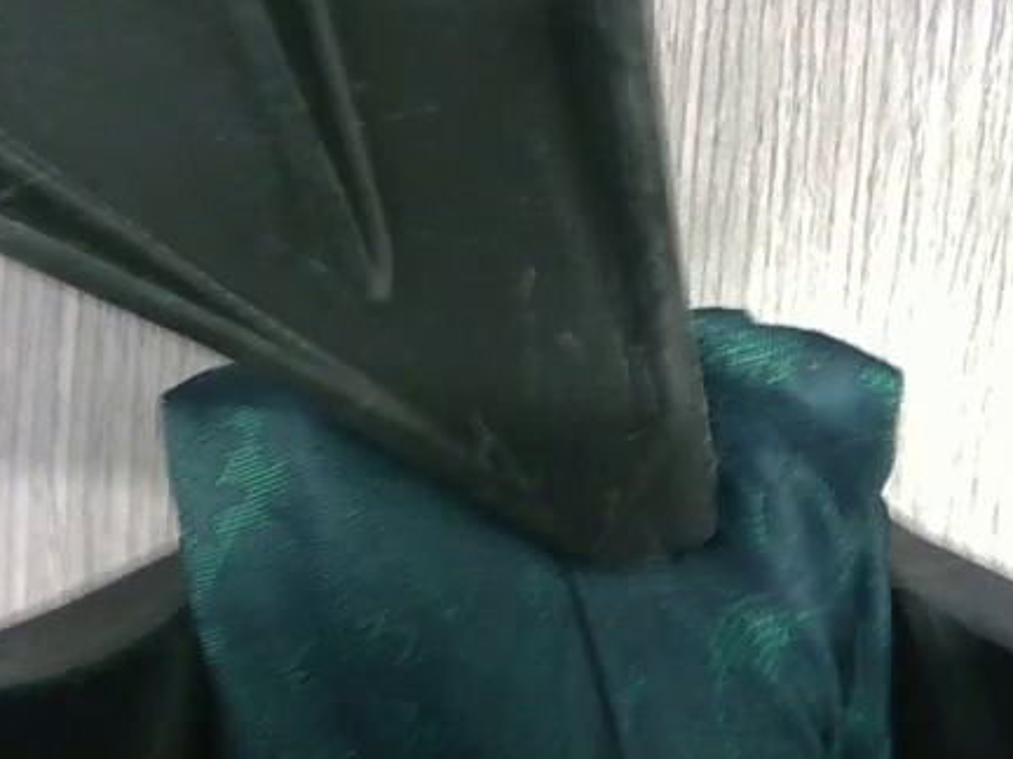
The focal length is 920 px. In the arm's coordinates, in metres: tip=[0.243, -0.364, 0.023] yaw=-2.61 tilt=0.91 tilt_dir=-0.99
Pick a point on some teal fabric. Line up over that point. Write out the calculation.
Teal fabric: pixel (484, 729)
Where the gripper would land: (572, 483)
Offset right in the image ≈ -0.002 m
Offset up in the image ≈ -0.016 m
Image right, in the arm's axes = (cos(yaw), sin(yaw)) = (cos(-2.61), sin(-2.61)) = (-0.862, -0.507)
Image up, in the arm's axes = (-sin(yaw), cos(yaw)) = (0.507, -0.862)
Move = offset right · image right + offset up · image up = -0.002 · (-0.862, -0.507) + (-0.016) · (0.507, -0.862) = (-0.006, 0.015) m
Target = tip + move = (0.243, -0.364) + (-0.006, 0.015) = (0.237, -0.349) m
Length of the move = √((-0.006)² + 0.015²) = 0.016 m
Lined up to begin with (within 0.02 m)? 0.016 < 0.02, so yes
